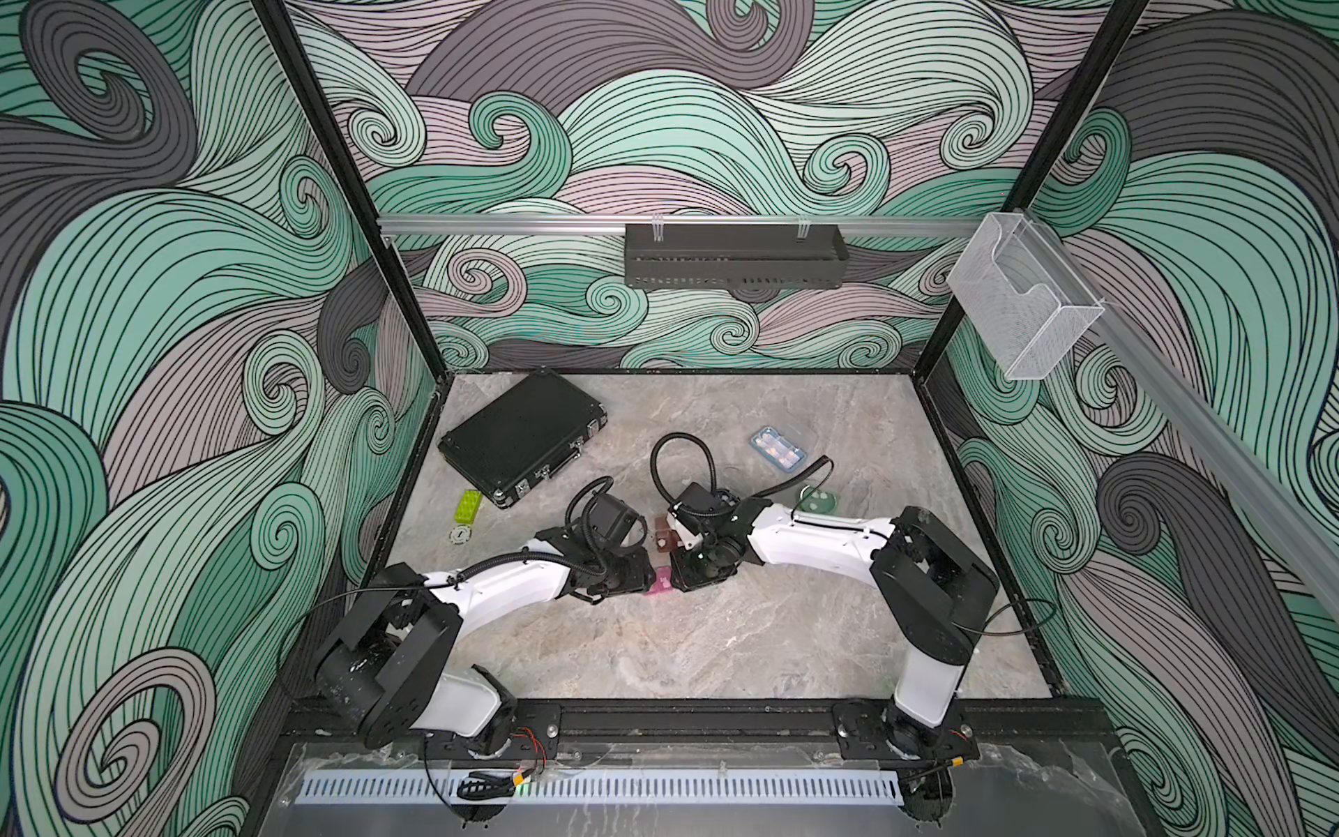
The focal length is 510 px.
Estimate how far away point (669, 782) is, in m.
0.713
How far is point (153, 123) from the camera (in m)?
0.567
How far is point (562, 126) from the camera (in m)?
0.856
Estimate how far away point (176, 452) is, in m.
0.595
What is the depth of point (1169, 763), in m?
0.677
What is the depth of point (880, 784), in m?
0.712
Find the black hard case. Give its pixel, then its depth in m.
(508, 446), 1.023 m
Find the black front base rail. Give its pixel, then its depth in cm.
(1005, 728), 76.4 cm
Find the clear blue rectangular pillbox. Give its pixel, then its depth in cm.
(783, 452), 107.9 cm
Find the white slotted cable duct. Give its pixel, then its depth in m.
(420, 788), 0.707 m
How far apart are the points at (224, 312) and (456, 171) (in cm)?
44.1
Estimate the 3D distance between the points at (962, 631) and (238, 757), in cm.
90.6
